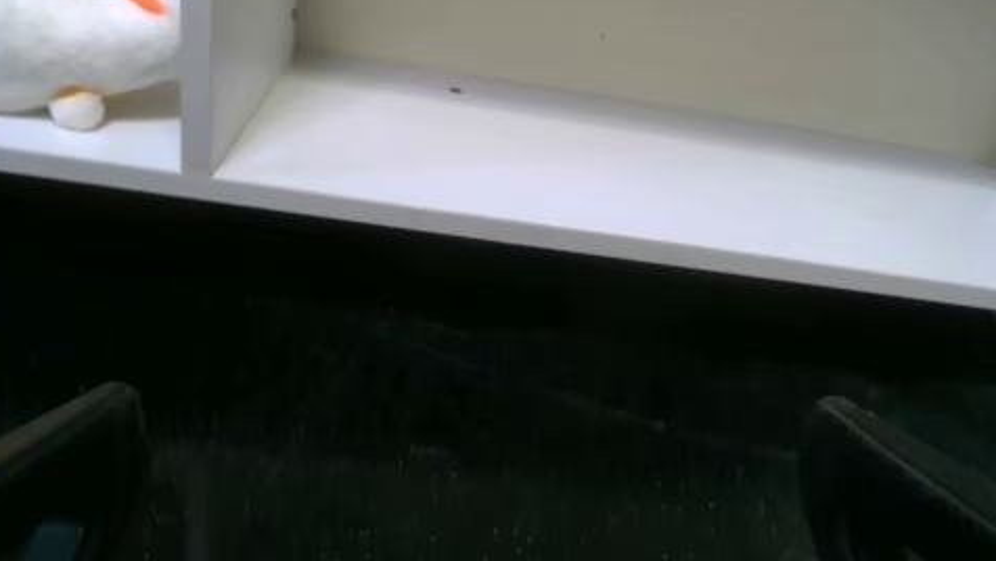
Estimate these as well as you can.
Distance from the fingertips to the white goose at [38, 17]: 30 cm.
